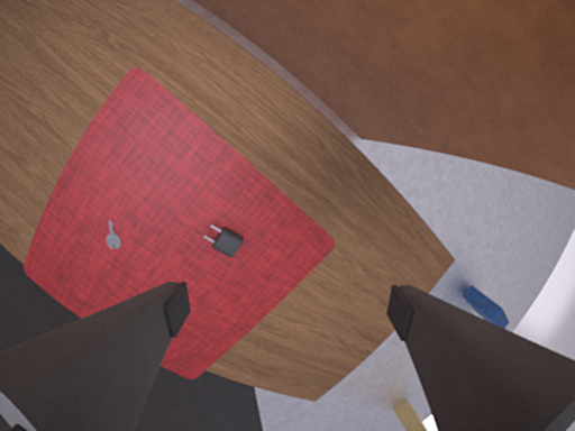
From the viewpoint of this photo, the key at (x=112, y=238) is 0.339 m away.
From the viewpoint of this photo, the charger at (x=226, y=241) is 0.361 m away.
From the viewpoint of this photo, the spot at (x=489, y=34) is 0.265 m away.
